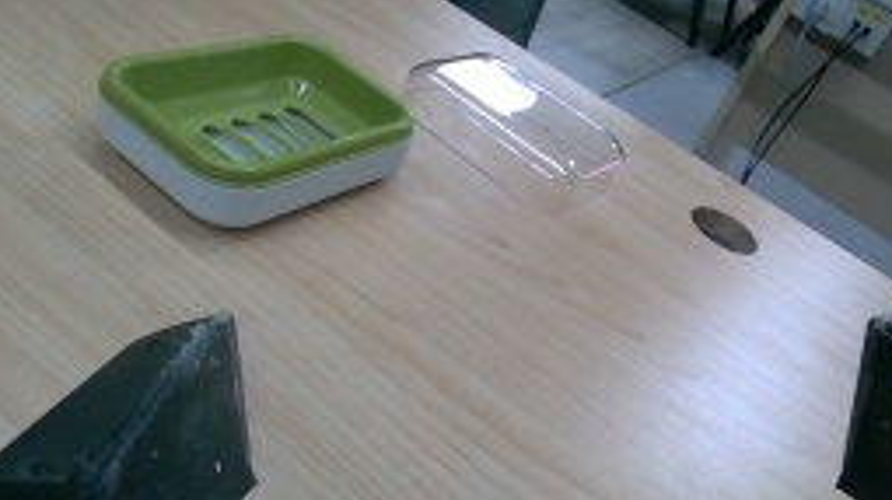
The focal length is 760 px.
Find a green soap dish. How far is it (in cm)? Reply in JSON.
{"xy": [253, 124], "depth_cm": 37.5}
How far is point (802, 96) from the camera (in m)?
1.472
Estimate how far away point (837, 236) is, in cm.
158.0
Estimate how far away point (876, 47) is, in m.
1.370
